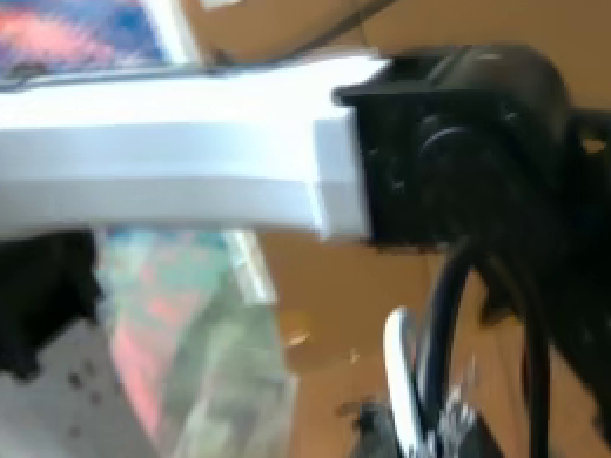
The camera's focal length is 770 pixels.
> Which is nearest the camera out of pixel column 351, row 353 and pixel column 113, row 421?
pixel column 113, row 421
> the depth at pixel column 518, row 76?
approximately 0.248 m
> depth check: pixel column 29, row 452 vs pixel column 254, row 351, which is farther
pixel column 254, row 351
> Who's closer to the camera, pixel column 417, row 301 or pixel column 290, row 163?
pixel column 290, row 163
> Estimate, in the real 3D scene, the distance from pixel column 113, row 421 to pixel column 351, row 353.
approximately 0.650 m
